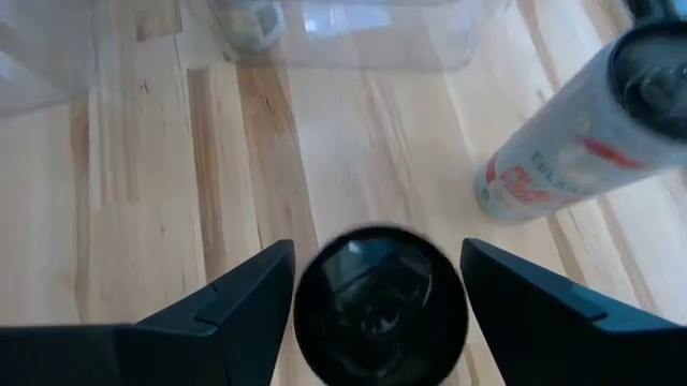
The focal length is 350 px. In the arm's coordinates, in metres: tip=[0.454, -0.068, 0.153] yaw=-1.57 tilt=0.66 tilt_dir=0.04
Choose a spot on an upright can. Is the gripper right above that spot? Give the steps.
Upright can: at (382, 303)
Going straight down, the gripper lands at: (382, 253)
Gap right in the picture: about -0.001 m
Gap up in the picture: about -0.016 m
Picture right, in the arm's axes = (cos(yaw), sin(yaw)) = (cos(-1.57), sin(-1.57)) = (0.001, -1.000)
Picture up, in the arm's axes = (-sin(yaw), cos(yaw)) = (1.000, 0.001)
Move = gap right * picture right + gap up * picture up = -0.001 * (0.001, -1.000) + (-0.016) * (1.000, 0.001) = (-0.016, 0.001) m
Target = tip + move = (0.454, -0.068) + (-0.016, 0.001) = (0.438, -0.067) m
Distance to move = sqrt((-0.016)^2 + 0.001^2) = 0.016 m
Lined up (within 0.02 m)? 0.016 < 0.02, so yes
